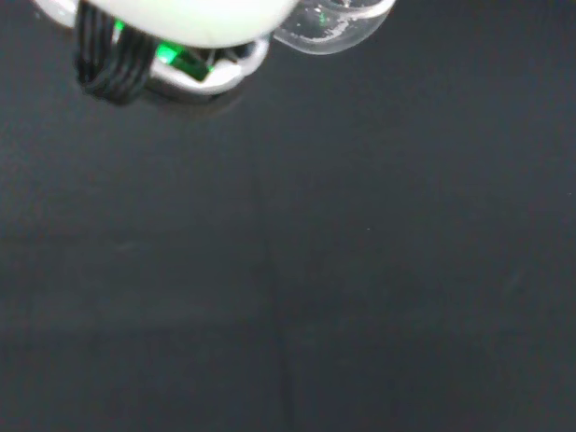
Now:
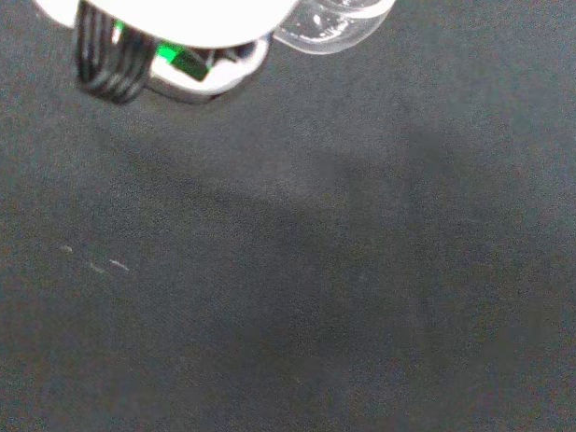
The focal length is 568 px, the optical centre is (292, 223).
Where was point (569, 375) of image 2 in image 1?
[339, 273]
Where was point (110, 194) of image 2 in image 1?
[125, 216]
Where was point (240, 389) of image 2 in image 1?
[189, 288]
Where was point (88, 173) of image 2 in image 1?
[114, 208]
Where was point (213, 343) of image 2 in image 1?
[176, 272]
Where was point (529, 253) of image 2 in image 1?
[319, 224]
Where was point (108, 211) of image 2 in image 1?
[125, 223]
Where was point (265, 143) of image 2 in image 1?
[191, 188]
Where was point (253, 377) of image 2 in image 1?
[195, 283]
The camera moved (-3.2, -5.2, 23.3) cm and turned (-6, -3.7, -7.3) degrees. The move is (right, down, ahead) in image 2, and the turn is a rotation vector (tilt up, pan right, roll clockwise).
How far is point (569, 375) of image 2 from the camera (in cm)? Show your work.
Same point in image 1: (339, 273)
Lens distortion: small
Without the rotation = (339, 273) rotated by (6, 3.7, 7.3) degrees = (373, 222)
Shift in x = 373 - 569 = -196 px
Pixels from centre = 373 - 292 = 81 px
Depth = (focal length * move right - pixels from centre * move ahead) / shift = (568 * (-3.2) - 81 * 23.3) / (-196) = (-1817.6 - 1887.3) / (-196) = -3704.9 / (-196) = 18.9 cm
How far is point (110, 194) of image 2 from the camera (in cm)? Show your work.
Same point in image 1: (125, 216)
Lens distortion: small
Without the rotation = (125, 216) rotated by (6, 3.7, 7.3) degrees = (169, 138)
Shift in x = 169 - 110 = 59 px
Pixels from centre = 169 - 292 = -123 px
Depth = (focal length * move right - pixels from centre * move ahead) / shift = (568 * (-3.2) - (-123) * 23.3) / 59 = (-1817.6 - (-2865.9)) / 59 = 1048.3 / 59 = 17.8 cm
